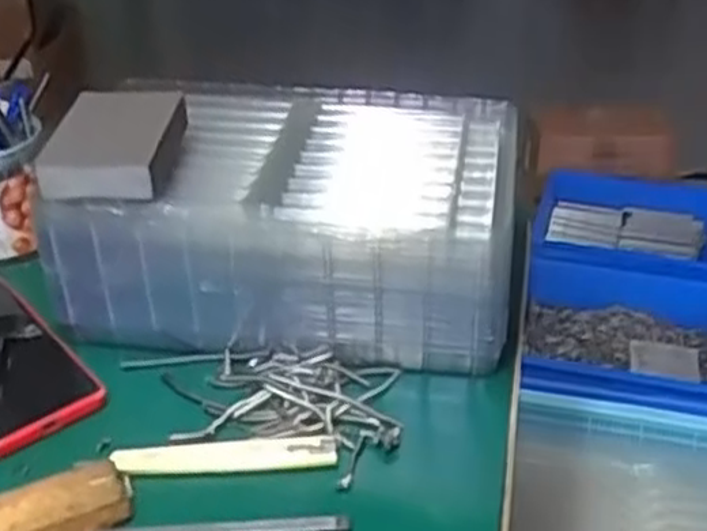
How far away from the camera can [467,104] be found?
61.9 centimetres

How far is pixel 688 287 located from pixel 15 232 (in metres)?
1.313

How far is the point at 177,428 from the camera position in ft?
1.731

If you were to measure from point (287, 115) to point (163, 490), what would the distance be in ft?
0.837

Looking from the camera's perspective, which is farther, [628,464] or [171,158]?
[628,464]

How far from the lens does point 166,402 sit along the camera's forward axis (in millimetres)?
544

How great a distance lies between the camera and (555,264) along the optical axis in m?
1.668

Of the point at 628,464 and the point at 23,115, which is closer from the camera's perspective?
the point at 23,115

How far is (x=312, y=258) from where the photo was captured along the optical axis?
1.730ft

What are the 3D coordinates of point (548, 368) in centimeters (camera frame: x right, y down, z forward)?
(28.8, 15.2, 140.3)

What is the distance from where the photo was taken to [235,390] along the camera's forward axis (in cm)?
55.1

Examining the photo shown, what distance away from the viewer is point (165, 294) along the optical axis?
55.4 cm

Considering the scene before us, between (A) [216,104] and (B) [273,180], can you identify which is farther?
(A) [216,104]

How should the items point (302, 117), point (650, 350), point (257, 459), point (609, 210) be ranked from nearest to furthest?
point (257, 459), point (302, 117), point (650, 350), point (609, 210)

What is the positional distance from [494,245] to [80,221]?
0.234m

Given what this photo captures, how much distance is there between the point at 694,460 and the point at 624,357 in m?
0.679

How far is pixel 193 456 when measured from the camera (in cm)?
50.3

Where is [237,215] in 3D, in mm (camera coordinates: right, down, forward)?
(-65, -28, 525)

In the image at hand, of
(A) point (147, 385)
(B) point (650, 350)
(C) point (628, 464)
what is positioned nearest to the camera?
(A) point (147, 385)

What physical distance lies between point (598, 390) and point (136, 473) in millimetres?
990

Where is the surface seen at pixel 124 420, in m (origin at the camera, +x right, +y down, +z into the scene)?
(-0.130, 0.088, 0.527)

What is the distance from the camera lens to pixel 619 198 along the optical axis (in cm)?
189.1

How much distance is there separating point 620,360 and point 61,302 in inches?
45.42
